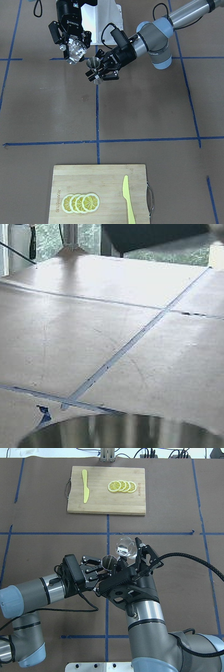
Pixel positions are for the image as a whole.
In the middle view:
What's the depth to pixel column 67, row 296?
100.3 centimeters
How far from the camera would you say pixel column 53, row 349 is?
74.0 centimeters
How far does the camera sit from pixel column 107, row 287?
107.5 centimeters
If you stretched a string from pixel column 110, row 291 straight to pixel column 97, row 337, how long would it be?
27.7 centimeters
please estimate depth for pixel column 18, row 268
136.9 centimeters
